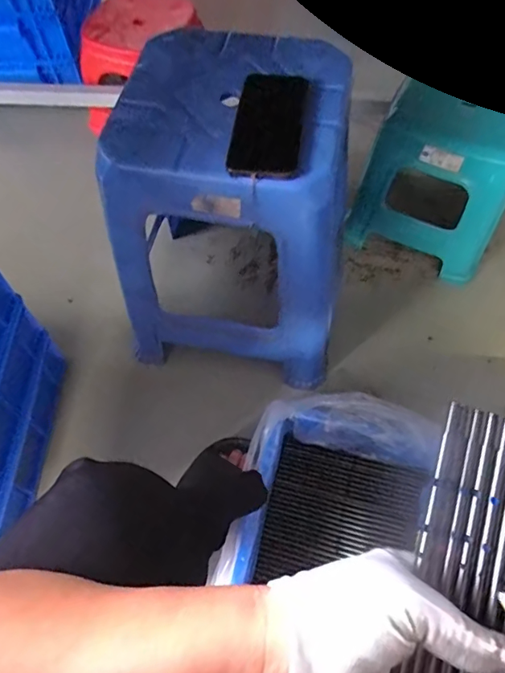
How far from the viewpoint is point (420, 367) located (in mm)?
858

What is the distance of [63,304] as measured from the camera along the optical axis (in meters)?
0.91

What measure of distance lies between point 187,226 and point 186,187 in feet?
1.62

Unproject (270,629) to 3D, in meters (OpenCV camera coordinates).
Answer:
(0.008, 0.134, 0.218)

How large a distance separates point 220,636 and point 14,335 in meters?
0.58

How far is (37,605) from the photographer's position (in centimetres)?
23.9

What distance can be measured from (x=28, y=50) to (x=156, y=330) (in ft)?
2.48

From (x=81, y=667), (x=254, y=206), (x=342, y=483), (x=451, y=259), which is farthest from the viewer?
(x=451, y=259)

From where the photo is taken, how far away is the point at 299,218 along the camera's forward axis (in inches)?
20.76

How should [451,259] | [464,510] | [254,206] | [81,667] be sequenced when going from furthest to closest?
[451,259], [254,206], [464,510], [81,667]

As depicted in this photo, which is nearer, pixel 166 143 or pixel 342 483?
pixel 166 143

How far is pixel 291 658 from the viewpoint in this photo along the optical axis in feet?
0.70

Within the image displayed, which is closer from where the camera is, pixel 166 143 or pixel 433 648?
pixel 433 648

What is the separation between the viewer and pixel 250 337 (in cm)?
72.6

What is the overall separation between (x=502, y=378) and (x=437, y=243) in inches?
10.64

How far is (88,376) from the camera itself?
86.5cm

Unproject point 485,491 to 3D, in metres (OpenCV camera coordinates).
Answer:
(0.125, 0.083, 0.256)

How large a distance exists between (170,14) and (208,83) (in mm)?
657

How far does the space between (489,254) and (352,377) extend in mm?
428

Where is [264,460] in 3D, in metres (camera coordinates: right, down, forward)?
(0.017, 0.178, 0.683)

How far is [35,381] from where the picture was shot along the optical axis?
0.74 meters

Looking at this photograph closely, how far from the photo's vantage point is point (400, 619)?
0.708 ft

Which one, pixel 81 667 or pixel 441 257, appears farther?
pixel 441 257
